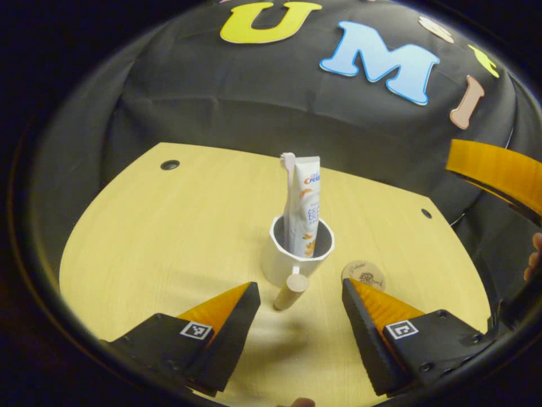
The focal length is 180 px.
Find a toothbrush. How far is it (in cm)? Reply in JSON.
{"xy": [286, 157], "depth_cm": 18.7}
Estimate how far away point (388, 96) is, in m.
0.438
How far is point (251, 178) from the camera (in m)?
0.468
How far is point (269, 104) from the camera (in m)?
0.477
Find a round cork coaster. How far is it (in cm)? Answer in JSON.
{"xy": [361, 270], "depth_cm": 32.4}
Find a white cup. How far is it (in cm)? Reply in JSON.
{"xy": [278, 262], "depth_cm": 21.5}
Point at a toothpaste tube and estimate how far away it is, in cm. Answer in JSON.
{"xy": [306, 178], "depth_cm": 18.5}
